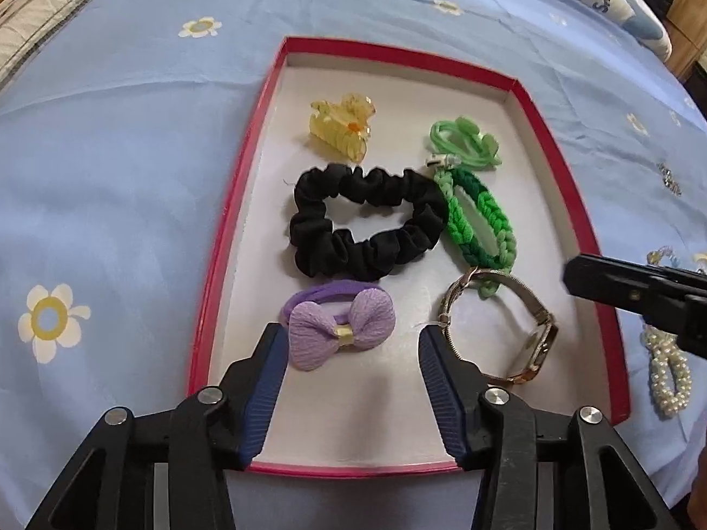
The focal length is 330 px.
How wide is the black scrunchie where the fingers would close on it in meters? 0.077 metres.
